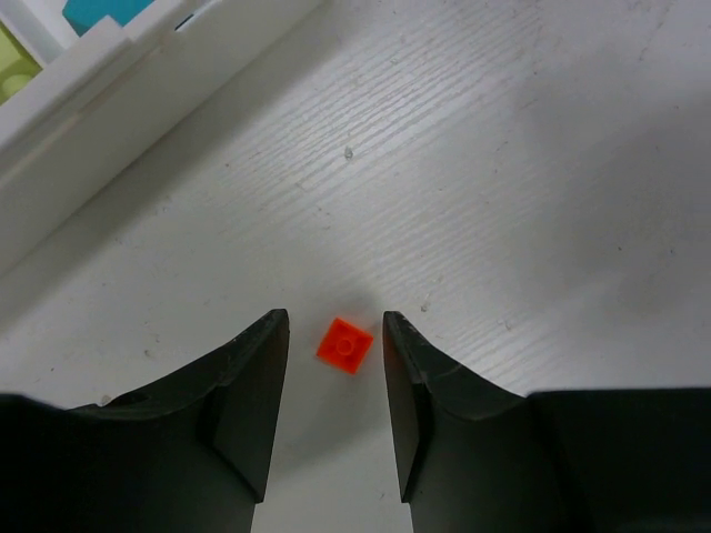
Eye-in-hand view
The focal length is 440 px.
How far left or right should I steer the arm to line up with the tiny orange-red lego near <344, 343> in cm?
0.1 to the right

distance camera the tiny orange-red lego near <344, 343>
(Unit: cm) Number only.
16.1

